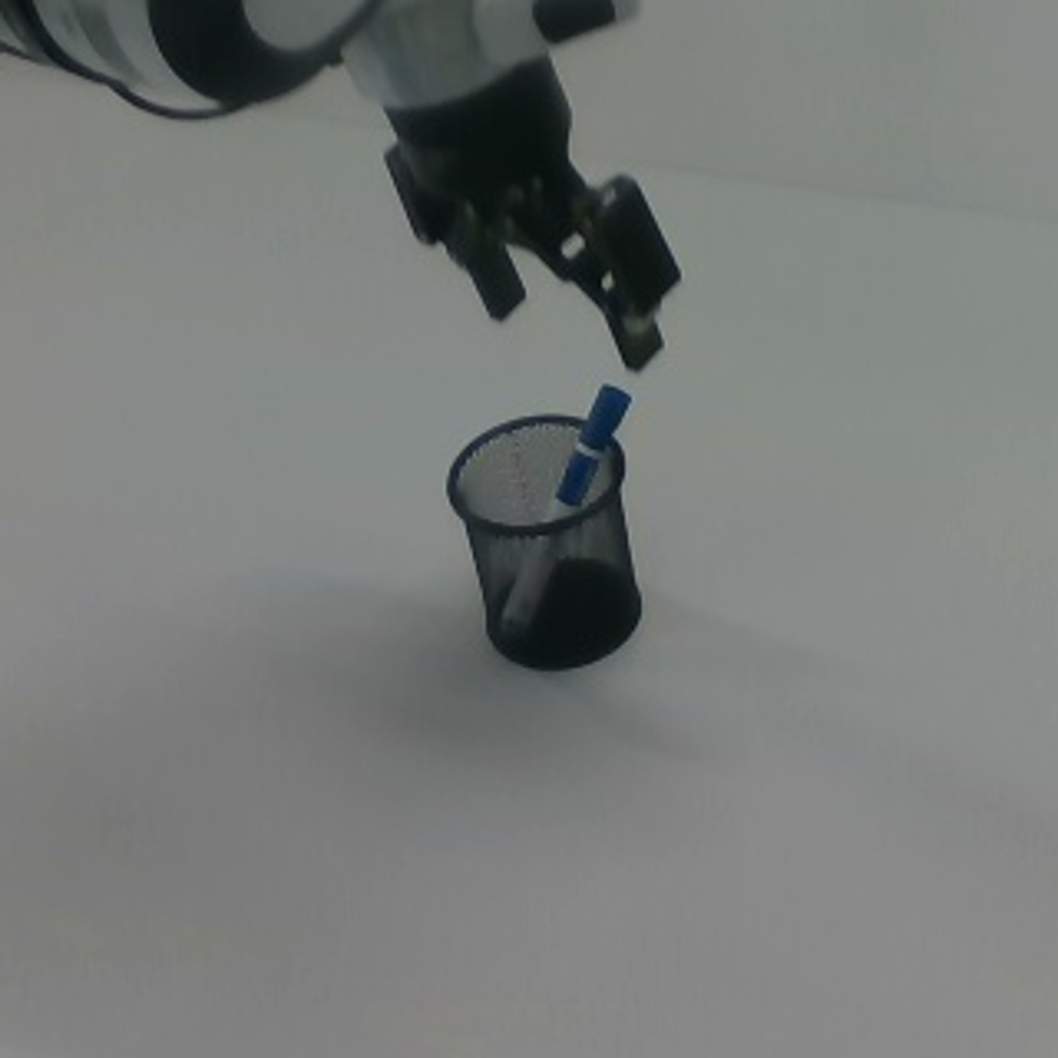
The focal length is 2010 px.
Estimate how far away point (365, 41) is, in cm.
80.2
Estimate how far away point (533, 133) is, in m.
0.85
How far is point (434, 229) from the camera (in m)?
0.95
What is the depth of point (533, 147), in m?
0.85
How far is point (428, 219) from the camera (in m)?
0.95
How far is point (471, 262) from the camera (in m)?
0.96
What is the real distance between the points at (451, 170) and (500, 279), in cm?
13.1
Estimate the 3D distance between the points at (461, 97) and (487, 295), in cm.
15.6
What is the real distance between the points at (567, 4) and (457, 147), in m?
0.08
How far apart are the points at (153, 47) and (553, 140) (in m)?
0.20
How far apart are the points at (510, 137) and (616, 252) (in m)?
0.07
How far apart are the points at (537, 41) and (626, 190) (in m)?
0.08
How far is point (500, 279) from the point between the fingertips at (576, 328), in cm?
4.7
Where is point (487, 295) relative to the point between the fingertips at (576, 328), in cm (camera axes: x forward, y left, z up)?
1.4, 4.3, 1.5
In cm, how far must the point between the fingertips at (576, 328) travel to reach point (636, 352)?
5.0
